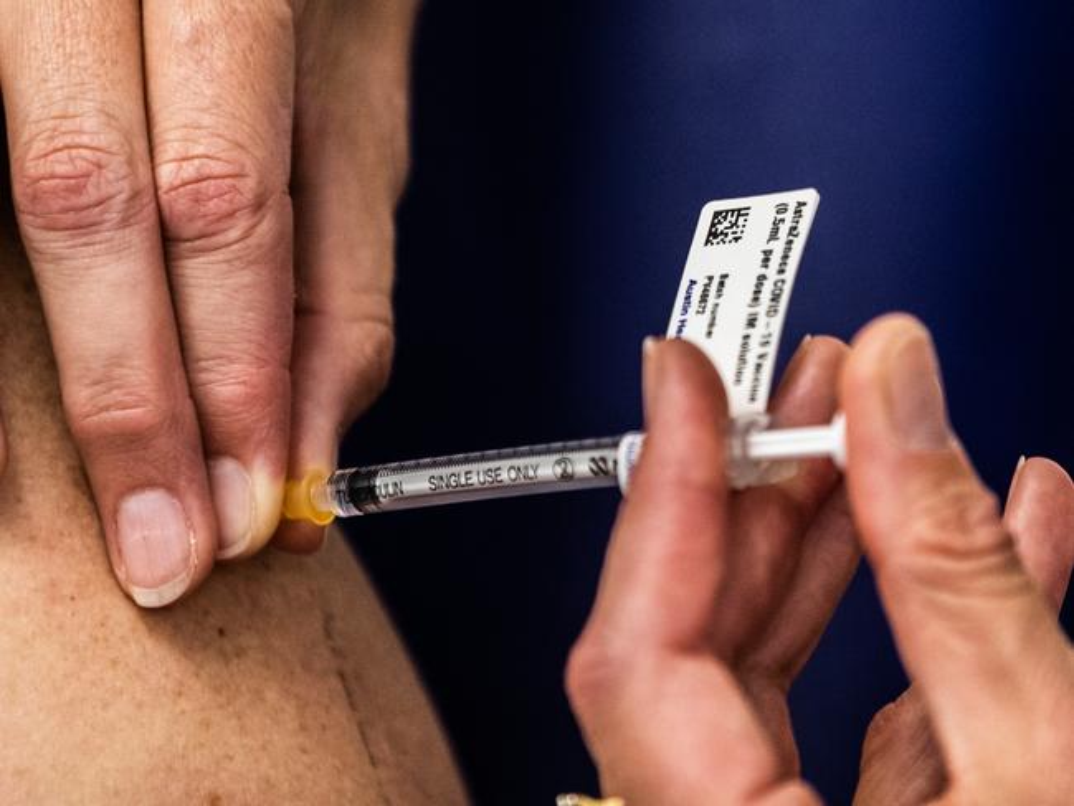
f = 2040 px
Planning a pinch grasp: is the white label tag narrower than the 0.04 metres finger gap?
(A) Yes
(B) No
A
Please tell me the depth of the white label tag as seen from the camera.
(A) 0.037 metres
(B) 0.342 metres
(C) 0.162 metres
(D) 0.077 metres
B
